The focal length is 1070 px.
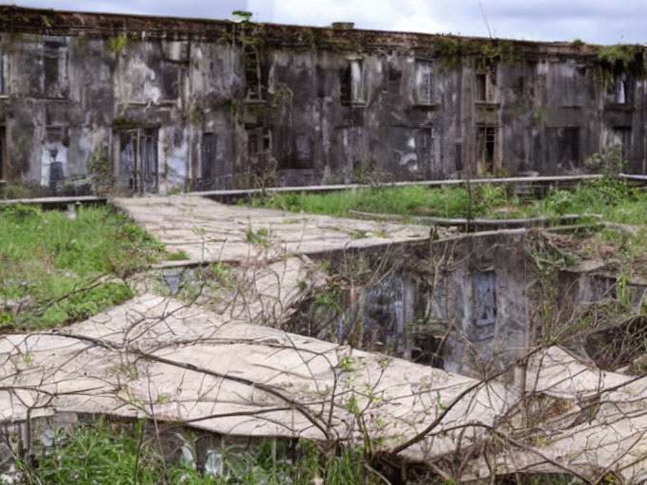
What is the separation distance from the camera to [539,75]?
93.2 ft

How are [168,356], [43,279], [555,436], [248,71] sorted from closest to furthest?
1. [555,436]
2. [168,356]
3. [43,279]
4. [248,71]

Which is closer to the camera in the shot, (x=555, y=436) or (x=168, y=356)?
(x=555, y=436)

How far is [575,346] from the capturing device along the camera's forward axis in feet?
34.9

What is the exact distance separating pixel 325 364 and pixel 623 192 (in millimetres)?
16303

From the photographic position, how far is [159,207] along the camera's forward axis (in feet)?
58.4

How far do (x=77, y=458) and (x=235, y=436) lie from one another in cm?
88

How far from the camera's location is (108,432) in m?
6.03

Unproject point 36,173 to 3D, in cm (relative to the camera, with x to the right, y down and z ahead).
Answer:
(-601, -144, 2265)

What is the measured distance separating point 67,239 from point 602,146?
19469 millimetres

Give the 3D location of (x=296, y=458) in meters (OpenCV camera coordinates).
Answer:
(-0.14, 1.13, 5.62)

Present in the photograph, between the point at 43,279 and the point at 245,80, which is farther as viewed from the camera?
the point at 245,80

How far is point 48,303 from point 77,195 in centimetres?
1474

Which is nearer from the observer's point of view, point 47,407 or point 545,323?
point 47,407

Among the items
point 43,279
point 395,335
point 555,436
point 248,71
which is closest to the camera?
point 555,436

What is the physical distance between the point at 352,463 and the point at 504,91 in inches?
925

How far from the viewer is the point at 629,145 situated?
29714 mm

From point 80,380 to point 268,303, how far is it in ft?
9.67

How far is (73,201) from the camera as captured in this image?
65.1 ft

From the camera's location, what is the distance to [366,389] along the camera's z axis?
6304mm

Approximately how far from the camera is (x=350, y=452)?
18.0ft

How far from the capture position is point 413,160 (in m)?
27.1

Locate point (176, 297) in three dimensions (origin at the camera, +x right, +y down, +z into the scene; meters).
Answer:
(-1.30, 0.49, 9.52)
